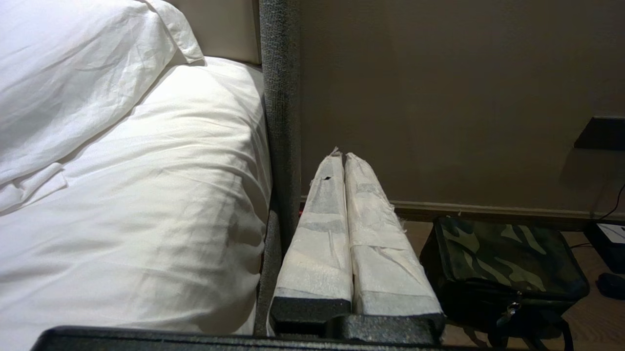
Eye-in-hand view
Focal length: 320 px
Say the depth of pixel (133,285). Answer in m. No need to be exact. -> Roughly 0.24 m from the viewpoint.
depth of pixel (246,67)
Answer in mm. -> Close to 559 mm.
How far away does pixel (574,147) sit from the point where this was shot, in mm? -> Somewhere near 843 mm.
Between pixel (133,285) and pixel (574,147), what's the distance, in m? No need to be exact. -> Looks like 1.05 m.
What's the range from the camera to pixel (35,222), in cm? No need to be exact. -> Depth: 27 cm.
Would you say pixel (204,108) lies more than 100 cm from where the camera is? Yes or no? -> No.
